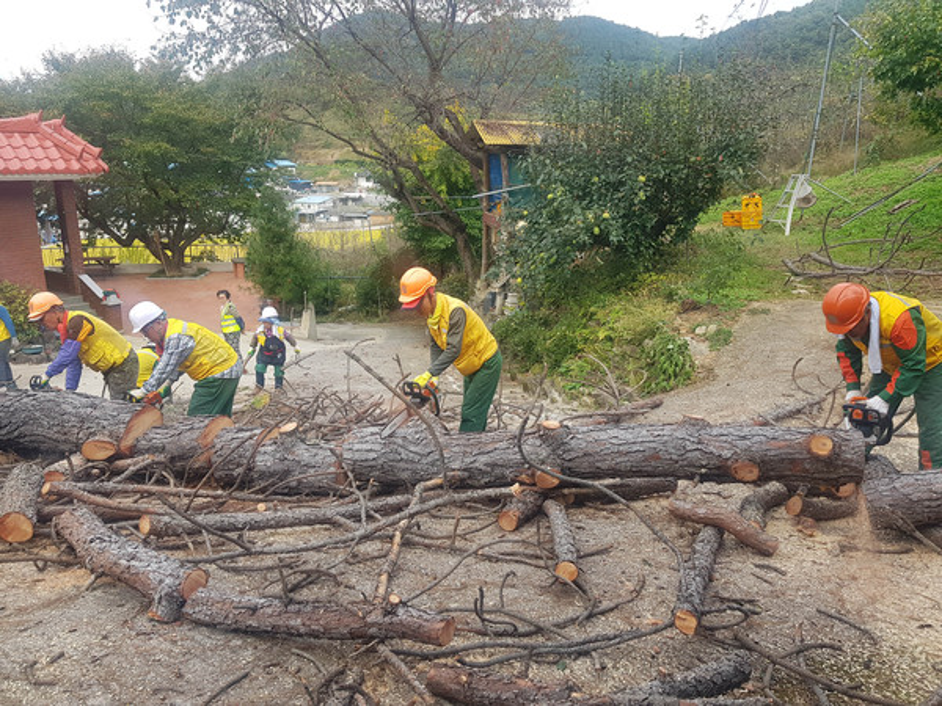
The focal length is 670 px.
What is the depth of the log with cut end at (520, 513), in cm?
399.4
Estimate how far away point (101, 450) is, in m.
4.53
